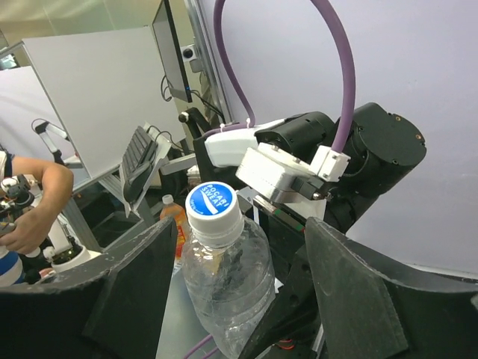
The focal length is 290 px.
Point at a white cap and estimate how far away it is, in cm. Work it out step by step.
Position in the image: (214, 216)
Edge pixels: (205, 183), (223, 245)
Size in pixels = √((223 − 205)² + (245 − 183)²) = 65 px
Actual size ≈ 3.7 cm
Depth = focal length × actual size / size in pixels = 290 × 3.7 / 65 = 16.5 cm
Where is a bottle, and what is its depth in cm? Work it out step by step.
Position in the image: (228, 269)
Edge pixels: (185, 278), (270, 259)
Size in pixels = √((270 − 185)² + (278 − 259)²) = 87 px
Actual size ≈ 5.8 cm
Depth = focal length × actual size / size in pixels = 290 × 5.8 / 87 = 19.3 cm
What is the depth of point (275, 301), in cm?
23.3
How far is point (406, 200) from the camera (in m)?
0.670
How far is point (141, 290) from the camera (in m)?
0.097
